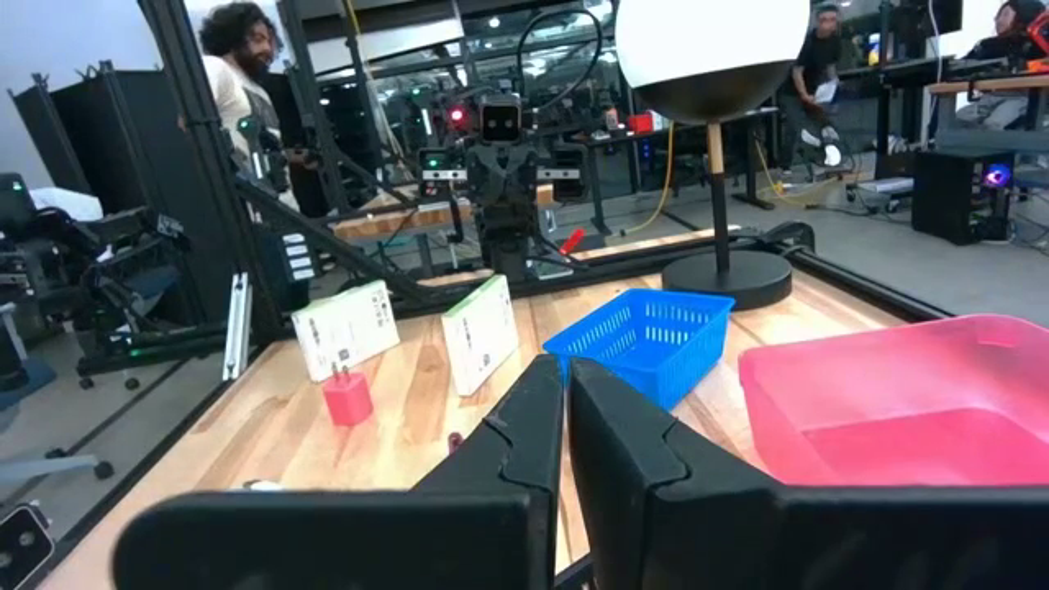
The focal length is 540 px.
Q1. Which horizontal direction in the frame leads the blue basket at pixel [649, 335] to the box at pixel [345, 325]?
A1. Left.

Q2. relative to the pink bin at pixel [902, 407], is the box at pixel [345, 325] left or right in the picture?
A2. Left.

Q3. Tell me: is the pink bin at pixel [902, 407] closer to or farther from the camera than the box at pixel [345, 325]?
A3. Closer.

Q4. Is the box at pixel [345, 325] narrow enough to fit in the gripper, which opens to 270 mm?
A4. Yes.

